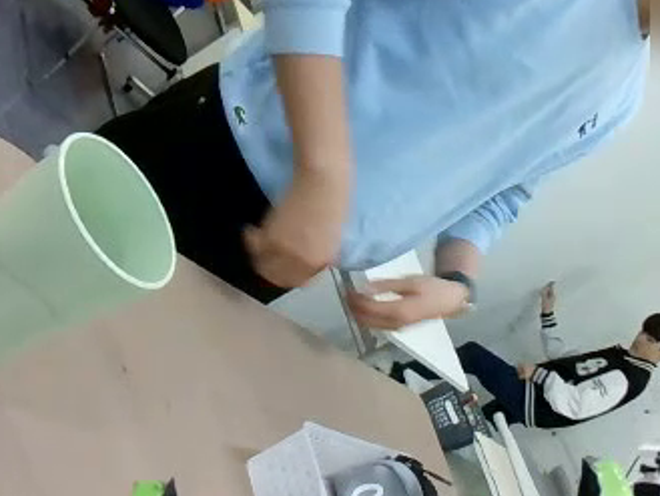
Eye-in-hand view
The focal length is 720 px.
Estimate depth: the spot at pixel (81, 33). Use m. Tell me briefly. -> 2.70 m or so.
Who is nearer to the camera, the spot at pixel (536, 392) or the cup located at (37, 266)? Tell me briefly. -> The cup located at (37, 266), I think.
What's the range from the camera to the spot at pixel (27, 326), in m? Tell me briefly. -> I'd estimate 0.35 m.
Guess how far the spot at pixel (47, 111) is from the lens. Use m. Tell me briefly. -> Its depth is about 2.23 m.
How far apart, point to point, are the spot at pixel (610, 191) and the cup located at (37, 266), in m? Tell me briefly. -> I'd say 3.52 m.
How much extra distance from the camera does the spot at pixel (610, 191) have compared with the spot at pixel (81, 376), in m? Tell me briefly. -> Estimated 2.96 m.
